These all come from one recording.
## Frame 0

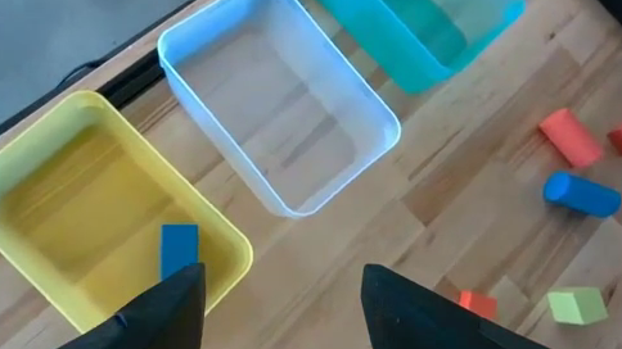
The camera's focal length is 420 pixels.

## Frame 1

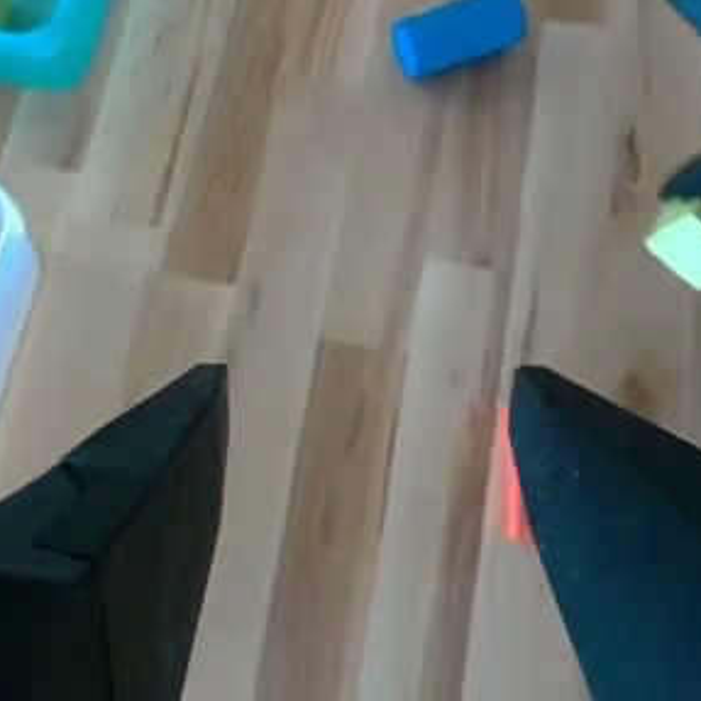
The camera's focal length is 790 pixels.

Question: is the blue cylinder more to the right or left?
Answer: right

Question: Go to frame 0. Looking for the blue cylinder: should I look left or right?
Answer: right

